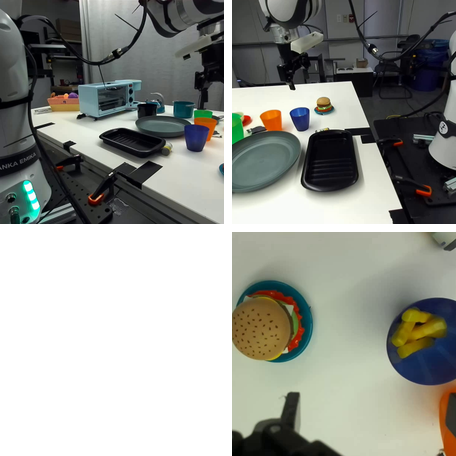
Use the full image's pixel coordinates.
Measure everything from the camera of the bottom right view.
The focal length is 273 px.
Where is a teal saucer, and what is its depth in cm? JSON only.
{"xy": [307, 321], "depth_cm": 31.9}
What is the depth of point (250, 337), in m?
0.278
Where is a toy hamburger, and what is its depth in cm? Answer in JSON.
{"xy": [260, 329], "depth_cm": 27.4}
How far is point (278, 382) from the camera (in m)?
0.366
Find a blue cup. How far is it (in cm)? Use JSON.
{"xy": [448, 358], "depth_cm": 27.0}
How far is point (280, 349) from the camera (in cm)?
28.9
